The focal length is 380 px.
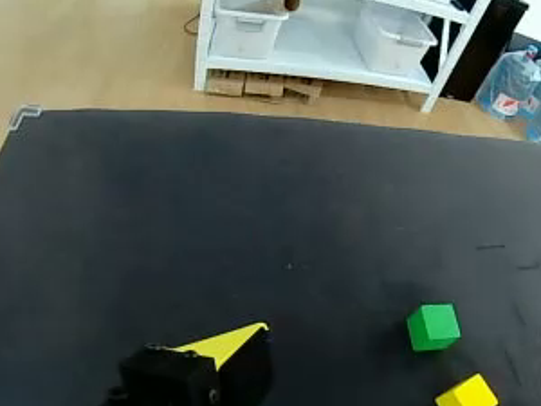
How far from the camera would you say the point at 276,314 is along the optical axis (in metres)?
0.288

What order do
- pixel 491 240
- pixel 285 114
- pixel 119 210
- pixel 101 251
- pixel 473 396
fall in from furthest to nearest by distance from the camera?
pixel 285 114, pixel 491 240, pixel 119 210, pixel 101 251, pixel 473 396

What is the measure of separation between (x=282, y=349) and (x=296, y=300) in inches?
1.71

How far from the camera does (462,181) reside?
0.410 meters

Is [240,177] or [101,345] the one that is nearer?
[101,345]

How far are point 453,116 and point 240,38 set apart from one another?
45.23 inches

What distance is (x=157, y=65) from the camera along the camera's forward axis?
1.672 meters

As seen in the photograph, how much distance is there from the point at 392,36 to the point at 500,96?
0.803m

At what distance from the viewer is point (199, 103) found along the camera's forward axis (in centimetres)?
154.4

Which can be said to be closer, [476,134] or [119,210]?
[119,210]

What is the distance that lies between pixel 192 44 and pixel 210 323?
5.959ft

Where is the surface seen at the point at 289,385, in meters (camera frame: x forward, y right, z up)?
(0.255, 0.005, -0.130)

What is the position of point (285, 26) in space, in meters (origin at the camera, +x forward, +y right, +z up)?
(1.701, 0.026, 0.838)

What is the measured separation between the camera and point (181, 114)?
0.411m

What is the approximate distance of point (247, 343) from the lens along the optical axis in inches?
4.05

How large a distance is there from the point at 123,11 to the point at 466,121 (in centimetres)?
208.2

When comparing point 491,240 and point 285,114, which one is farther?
point 285,114

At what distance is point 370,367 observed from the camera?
0.875 feet

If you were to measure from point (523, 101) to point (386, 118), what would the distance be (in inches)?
34.37

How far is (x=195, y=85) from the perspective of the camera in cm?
158.4

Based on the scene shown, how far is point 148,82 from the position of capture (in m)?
1.589

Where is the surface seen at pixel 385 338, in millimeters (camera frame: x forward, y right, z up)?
(283, 86, -110)

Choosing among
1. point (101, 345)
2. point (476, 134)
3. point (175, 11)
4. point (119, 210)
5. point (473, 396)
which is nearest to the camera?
point (473, 396)
